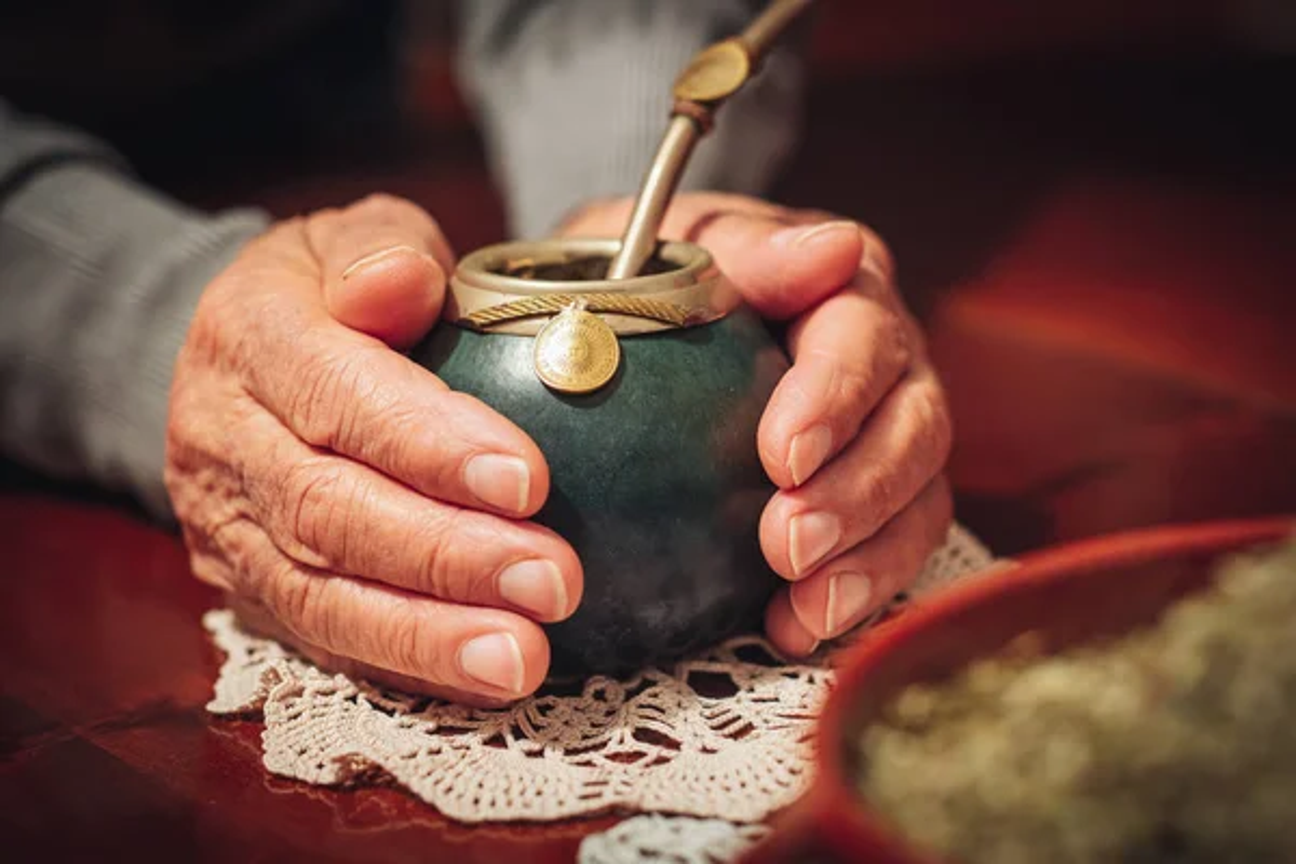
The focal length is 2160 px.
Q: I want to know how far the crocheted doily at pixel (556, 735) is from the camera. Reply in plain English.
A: Relative to the camera, the crocheted doily at pixel (556, 735) sits at a depth of 0.491 meters.
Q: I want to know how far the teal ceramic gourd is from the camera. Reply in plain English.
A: Relative to the camera, the teal ceramic gourd sits at a depth of 0.488 meters.
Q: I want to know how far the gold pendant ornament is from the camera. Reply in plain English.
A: Relative to the camera, the gold pendant ornament sits at a depth of 0.487 meters.
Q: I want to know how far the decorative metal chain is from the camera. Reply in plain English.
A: Relative to the camera, the decorative metal chain sits at a depth of 0.493 meters.
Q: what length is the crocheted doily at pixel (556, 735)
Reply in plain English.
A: The span of the crocheted doily at pixel (556, 735) along its longest direction is 0.180 meters.
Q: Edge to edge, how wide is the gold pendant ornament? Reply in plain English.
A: A grasp on the gold pendant ornament requires a jaw opening of about 0.019 meters.
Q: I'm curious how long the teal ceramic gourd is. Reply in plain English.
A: At full length, the teal ceramic gourd measures close to 0.098 meters.
